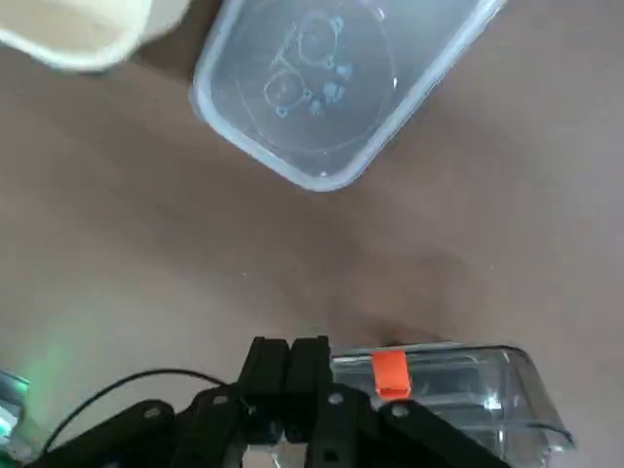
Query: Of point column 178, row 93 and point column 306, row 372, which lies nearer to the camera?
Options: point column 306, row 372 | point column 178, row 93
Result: point column 306, row 372
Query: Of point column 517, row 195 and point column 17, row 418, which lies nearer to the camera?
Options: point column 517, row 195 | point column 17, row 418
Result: point column 517, row 195
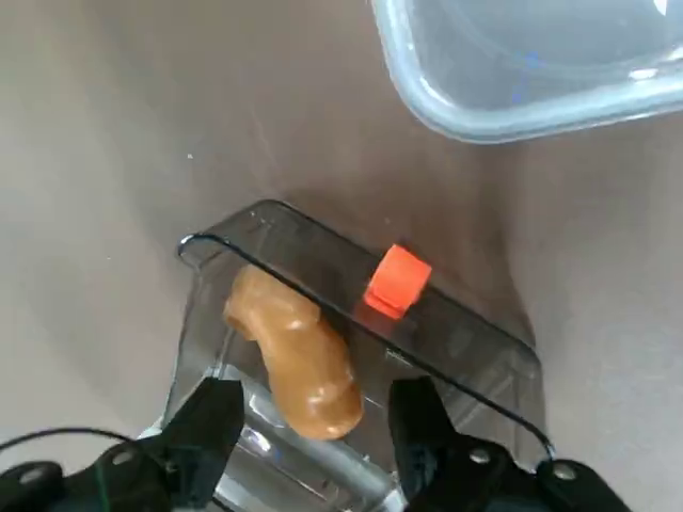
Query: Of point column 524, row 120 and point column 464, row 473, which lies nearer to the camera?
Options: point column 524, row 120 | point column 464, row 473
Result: point column 464, row 473
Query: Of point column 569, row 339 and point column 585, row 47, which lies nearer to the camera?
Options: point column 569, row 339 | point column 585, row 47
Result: point column 585, row 47
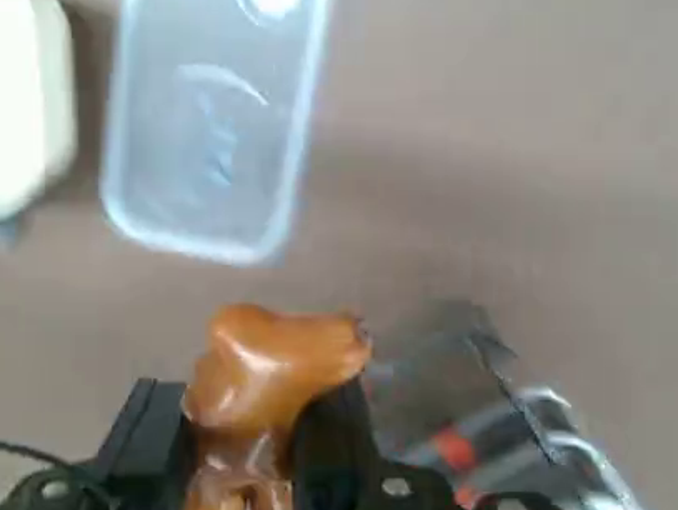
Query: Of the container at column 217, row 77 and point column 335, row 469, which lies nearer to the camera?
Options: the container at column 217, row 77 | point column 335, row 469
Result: point column 335, row 469
